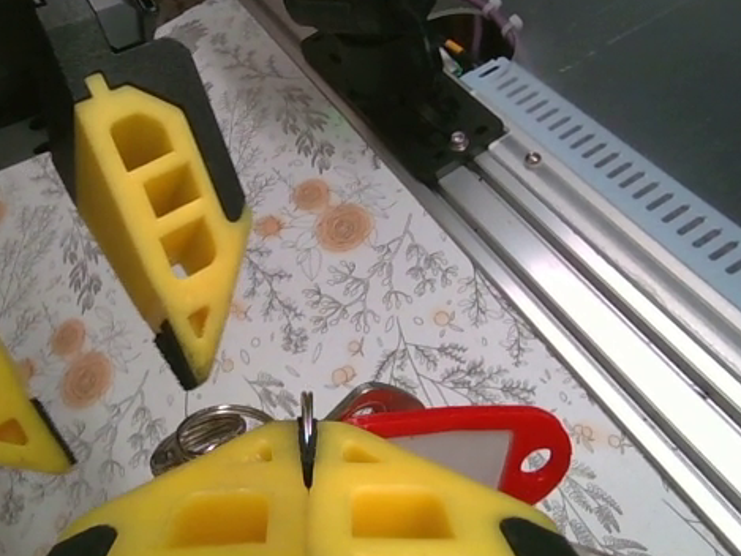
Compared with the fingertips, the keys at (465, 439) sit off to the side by 26 mm to the right.
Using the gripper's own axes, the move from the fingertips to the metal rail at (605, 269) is 176 mm to the right, 103 mm down and 240 mm forward.
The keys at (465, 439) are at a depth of 101 mm.
